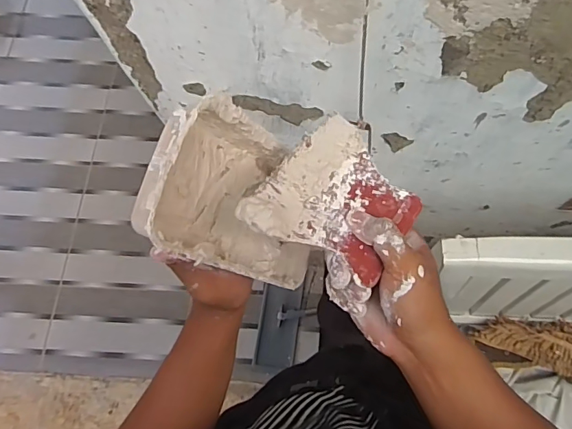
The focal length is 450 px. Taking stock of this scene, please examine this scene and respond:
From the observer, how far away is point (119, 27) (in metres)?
0.522

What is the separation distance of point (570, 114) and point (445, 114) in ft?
0.567

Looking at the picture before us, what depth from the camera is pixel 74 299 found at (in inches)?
60.77

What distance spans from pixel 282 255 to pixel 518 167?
0.537 m

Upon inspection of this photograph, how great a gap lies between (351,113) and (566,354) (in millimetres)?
632

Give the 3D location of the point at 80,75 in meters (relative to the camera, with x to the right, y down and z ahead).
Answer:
(-0.783, -0.542, 1.840)

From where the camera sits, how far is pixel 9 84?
1.871 meters

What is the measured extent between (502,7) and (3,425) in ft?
5.872

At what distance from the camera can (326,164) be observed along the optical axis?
339mm

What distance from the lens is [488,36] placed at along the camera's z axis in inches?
18.13

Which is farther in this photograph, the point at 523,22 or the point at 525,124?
the point at 525,124

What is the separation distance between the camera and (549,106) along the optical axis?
56.6 cm

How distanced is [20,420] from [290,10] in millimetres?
1608

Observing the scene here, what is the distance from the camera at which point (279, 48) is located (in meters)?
0.521

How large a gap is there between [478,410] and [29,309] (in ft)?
5.145

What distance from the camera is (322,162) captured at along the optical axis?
33.8cm

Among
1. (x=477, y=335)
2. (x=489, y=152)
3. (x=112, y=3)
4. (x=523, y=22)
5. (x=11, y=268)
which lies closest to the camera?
(x=523, y=22)

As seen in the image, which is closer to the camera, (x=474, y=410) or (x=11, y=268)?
(x=474, y=410)

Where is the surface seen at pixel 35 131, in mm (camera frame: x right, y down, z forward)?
(-899, -304, 1753)

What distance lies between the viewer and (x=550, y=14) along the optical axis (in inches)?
16.56

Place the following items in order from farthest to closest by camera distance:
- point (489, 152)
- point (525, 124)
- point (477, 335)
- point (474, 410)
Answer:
point (477, 335)
point (489, 152)
point (525, 124)
point (474, 410)

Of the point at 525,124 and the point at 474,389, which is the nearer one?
the point at 474,389

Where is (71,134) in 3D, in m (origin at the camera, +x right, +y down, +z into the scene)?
(-0.766, -0.292, 1.728)
